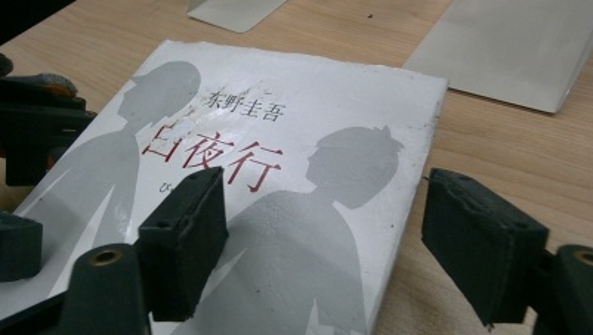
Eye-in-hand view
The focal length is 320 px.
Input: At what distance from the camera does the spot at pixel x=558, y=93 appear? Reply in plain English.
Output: From where the picture was taken, the spot at pixel x=558, y=93 is about 16.1cm away.
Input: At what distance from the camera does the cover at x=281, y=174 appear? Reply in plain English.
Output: From where the picture was taken, the cover at x=281, y=174 is about 11.1cm away.
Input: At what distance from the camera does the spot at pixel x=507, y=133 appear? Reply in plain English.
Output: From where the picture was taken, the spot at pixel x=507, y=133 is about 15.7cm away.
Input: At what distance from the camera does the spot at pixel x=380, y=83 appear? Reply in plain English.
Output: From where the picture was taken, the spot at pixel x=380, y=83 is about 12.9cm away.
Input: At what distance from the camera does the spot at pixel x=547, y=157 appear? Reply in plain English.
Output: From where the picture was taken, the spot at pixel x=547, y=157 is about 14.5cm away.
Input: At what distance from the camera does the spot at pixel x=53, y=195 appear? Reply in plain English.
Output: From where the picture was taken, the spot at pixel x=53, y=195 is about 12.9cm away.
